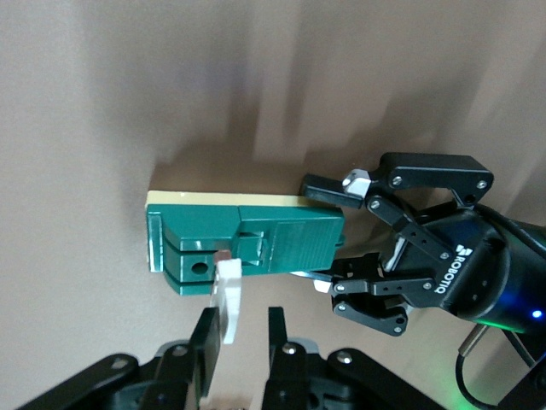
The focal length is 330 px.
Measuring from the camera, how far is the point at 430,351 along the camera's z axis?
0.377m

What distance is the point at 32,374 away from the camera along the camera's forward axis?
9.95 inches

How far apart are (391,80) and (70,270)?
9.14 inches

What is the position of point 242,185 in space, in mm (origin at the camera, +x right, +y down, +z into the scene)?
(-20, -13, 208)

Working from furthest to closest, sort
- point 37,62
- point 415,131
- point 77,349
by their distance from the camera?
point 77,349 > point 415,131 > point 37,62

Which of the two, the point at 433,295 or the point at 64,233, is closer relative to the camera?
the point at 64,233

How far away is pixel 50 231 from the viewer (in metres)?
0.194

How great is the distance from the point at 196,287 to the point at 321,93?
0.426 feet

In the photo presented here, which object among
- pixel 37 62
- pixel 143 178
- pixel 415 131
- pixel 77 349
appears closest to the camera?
pixel 37 62

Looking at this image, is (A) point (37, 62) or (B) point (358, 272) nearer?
(A) point (37, 62)

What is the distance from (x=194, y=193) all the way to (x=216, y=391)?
0.229m

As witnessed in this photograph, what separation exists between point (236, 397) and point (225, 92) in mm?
302

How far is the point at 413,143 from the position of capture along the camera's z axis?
0.220m

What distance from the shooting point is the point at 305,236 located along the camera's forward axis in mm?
204

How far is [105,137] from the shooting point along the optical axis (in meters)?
0.174

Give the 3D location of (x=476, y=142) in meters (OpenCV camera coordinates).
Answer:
(0.142, -0.045, 0.232)

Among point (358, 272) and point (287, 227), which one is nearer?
point (287, 227)

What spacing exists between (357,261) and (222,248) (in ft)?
0.374

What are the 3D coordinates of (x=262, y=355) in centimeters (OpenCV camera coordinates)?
(-1.2, 14.0, 30.7)

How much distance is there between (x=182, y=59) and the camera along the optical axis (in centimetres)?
16.3

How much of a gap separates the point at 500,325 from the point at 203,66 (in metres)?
0.233

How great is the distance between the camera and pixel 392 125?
209mm

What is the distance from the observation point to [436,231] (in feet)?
0.673
